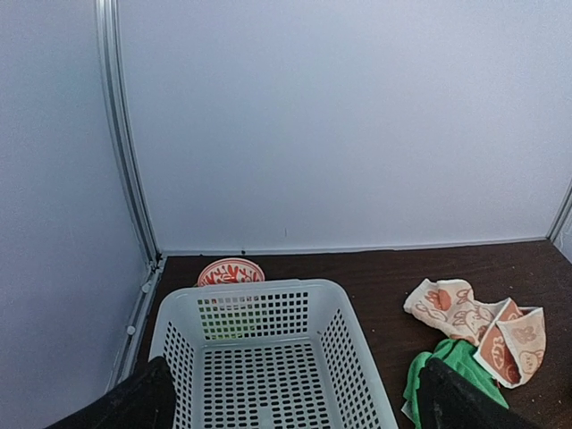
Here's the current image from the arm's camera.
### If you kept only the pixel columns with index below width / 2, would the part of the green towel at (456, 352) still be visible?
no

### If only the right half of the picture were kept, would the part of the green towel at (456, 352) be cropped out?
no

